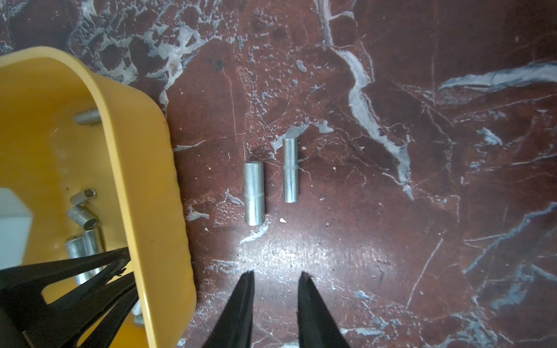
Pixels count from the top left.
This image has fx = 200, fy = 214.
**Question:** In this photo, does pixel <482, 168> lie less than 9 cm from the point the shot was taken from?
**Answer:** no

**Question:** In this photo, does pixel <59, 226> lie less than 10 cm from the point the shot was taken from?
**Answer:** no

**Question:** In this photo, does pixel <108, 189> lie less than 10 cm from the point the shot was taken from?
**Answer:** no

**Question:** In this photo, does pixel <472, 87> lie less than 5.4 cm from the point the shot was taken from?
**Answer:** no

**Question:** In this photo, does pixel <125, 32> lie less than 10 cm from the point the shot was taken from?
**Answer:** no

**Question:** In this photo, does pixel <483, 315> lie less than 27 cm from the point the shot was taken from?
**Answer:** yes

